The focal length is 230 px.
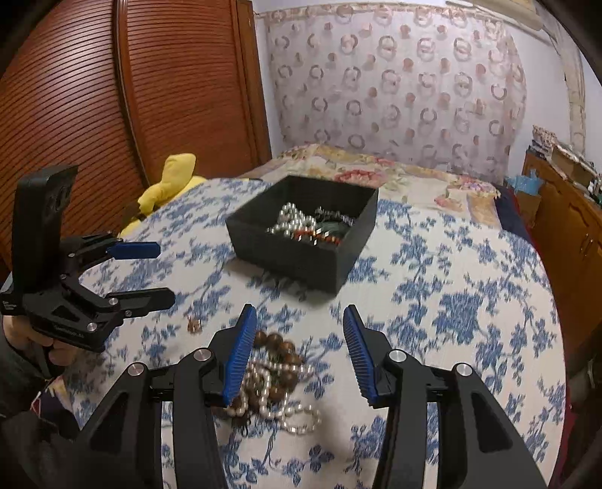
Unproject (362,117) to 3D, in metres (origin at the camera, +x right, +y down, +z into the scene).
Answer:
(0.548, -1.188, 1.718)

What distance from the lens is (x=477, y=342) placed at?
15.1 centimetres

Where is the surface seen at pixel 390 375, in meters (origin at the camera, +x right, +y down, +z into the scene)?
(0.031, 0.042, 0.067)

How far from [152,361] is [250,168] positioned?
4.388 ft

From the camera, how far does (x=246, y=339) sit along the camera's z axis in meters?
0.090

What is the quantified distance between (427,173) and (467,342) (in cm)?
122.5

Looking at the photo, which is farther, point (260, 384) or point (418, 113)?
point (418, 113)

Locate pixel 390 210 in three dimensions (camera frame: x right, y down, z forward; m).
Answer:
(0.133, -0.064, 0.319)

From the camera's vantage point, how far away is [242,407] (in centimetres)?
12.5

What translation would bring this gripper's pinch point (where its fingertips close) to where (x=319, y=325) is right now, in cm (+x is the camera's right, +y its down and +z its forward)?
(1.5, 2.5, 6.3)

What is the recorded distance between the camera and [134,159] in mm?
699

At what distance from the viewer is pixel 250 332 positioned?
100mm

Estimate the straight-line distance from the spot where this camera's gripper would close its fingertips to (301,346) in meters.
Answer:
0.063

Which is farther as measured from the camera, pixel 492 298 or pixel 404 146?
pixel 404 146

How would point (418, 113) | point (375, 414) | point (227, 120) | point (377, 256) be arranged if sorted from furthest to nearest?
point (418, 113)
point (227, 120)
point (377, 256)
point (375, 414)

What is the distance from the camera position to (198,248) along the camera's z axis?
29.6 cm

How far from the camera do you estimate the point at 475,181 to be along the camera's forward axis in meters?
0.996

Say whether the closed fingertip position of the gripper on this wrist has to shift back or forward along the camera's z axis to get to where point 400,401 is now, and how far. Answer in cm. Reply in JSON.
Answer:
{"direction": "back", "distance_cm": 7.7}

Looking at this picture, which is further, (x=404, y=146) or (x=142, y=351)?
(x=404, y=146)

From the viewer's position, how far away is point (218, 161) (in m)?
1.087

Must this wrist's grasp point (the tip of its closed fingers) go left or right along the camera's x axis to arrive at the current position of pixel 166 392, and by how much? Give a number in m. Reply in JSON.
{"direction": "left", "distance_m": 0.043}

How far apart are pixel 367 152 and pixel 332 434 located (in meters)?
2.151

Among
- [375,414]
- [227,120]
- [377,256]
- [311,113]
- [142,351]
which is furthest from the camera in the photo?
[311,113]

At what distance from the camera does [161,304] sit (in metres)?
0.147

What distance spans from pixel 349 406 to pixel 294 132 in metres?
2.366

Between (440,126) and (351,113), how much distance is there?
0.785 metres
